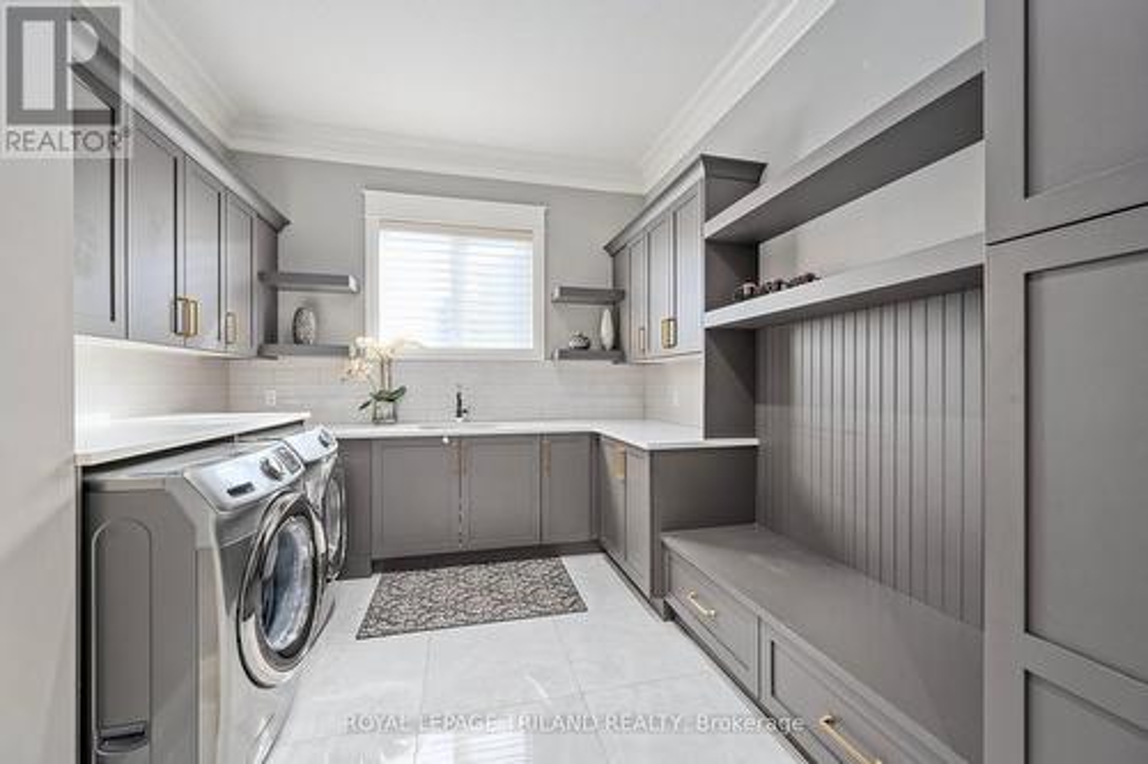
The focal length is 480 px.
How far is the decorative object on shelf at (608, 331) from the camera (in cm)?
389.9
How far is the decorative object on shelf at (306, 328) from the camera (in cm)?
340.0
